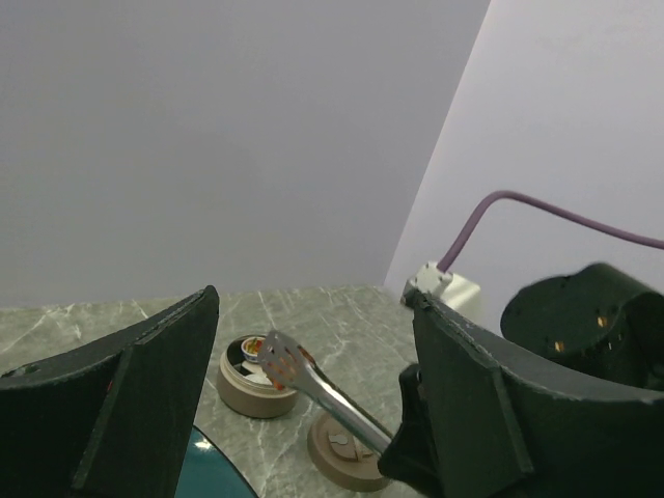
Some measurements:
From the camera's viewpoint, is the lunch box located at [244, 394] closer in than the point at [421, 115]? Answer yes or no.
yes
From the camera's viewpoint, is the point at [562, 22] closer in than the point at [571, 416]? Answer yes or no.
no
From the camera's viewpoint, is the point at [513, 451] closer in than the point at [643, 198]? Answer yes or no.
yes
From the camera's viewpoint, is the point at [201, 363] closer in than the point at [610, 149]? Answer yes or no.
yes
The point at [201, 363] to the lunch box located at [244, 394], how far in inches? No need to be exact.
15 in
